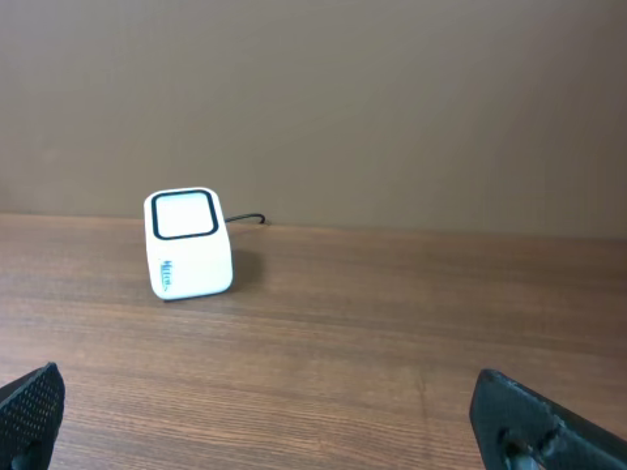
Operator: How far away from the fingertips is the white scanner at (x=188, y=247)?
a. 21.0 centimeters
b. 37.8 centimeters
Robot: b.
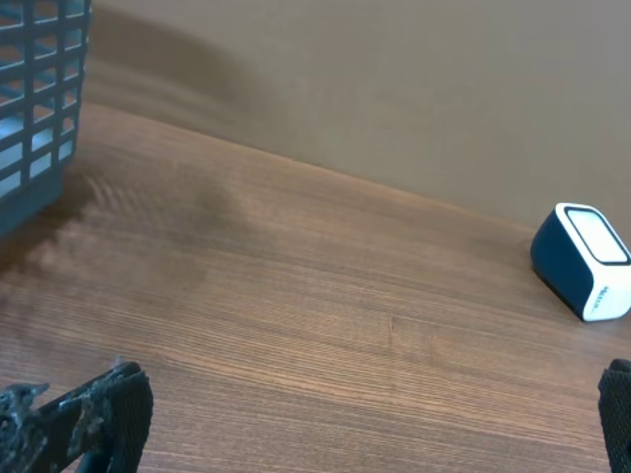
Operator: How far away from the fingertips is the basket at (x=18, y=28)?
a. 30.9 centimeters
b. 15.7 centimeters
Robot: a.
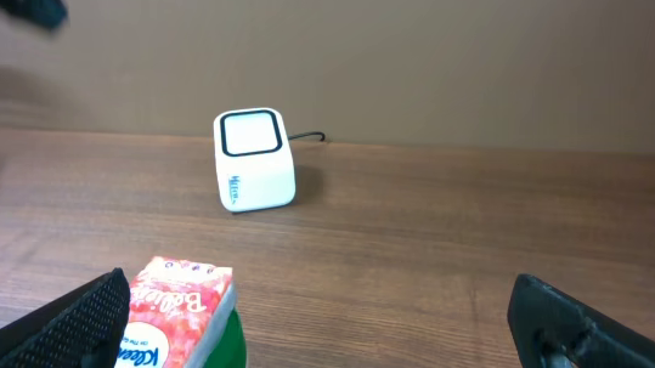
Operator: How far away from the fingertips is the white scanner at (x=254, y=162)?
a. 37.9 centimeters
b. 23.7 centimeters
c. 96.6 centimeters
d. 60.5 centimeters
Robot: a.
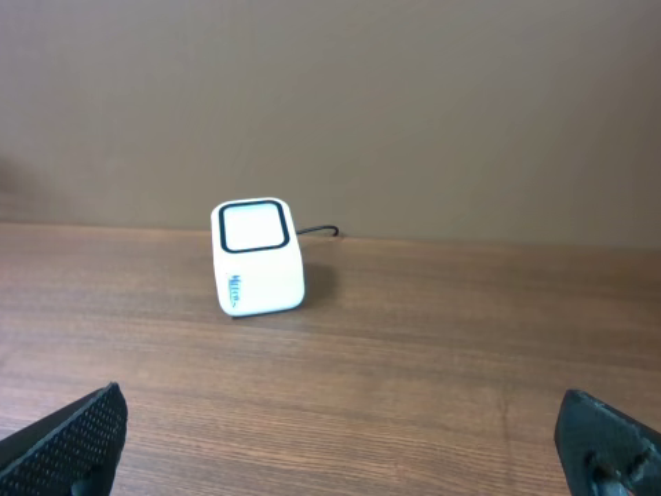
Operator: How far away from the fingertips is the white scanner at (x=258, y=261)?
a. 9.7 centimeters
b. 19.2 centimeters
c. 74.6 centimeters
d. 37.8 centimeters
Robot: d.
